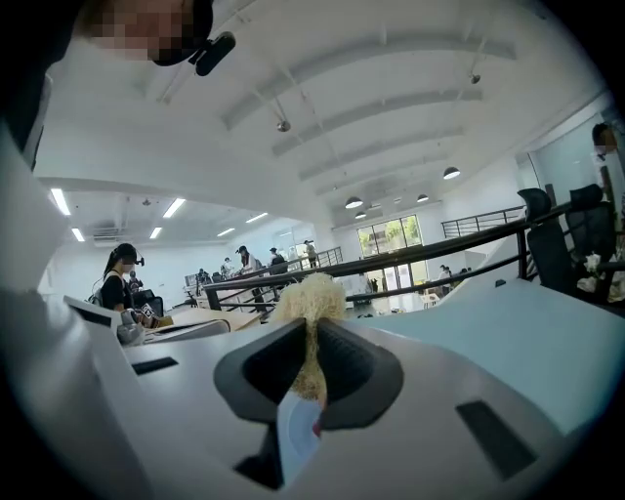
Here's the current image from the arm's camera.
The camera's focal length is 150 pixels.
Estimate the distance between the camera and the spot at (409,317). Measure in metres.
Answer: 0.56 m.
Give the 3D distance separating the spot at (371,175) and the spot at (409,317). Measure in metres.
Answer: 6.03 m.
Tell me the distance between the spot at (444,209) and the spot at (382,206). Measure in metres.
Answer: 3.45 m.
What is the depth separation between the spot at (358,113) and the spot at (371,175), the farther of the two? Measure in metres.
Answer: 2.82 m.
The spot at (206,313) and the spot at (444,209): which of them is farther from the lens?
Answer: The spot at (444,209).
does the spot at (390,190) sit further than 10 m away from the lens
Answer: No.
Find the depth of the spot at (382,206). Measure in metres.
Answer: 6.60 m.
